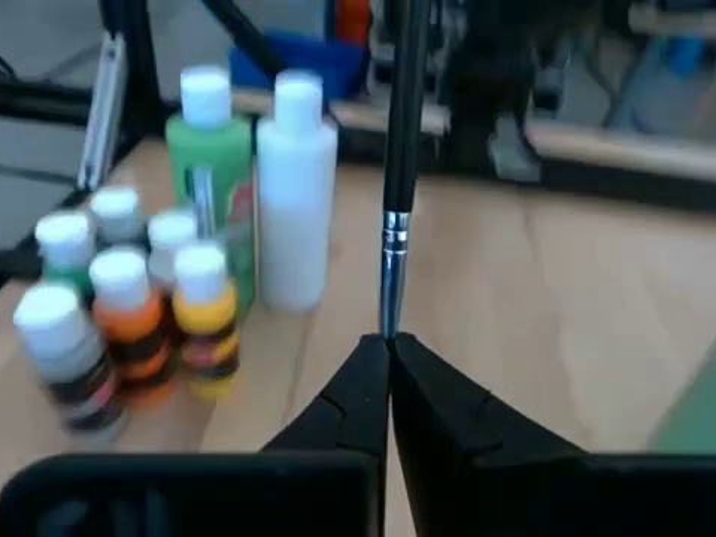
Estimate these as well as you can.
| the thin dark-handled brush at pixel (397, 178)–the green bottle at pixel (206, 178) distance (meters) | 0.197 |
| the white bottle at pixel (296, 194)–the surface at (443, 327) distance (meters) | 0.156 |
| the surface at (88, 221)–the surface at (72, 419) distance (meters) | 0.107 |
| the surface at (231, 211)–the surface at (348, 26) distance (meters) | 2.189 |
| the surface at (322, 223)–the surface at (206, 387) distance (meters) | 0.125 |
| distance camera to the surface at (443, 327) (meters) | 0.371 |
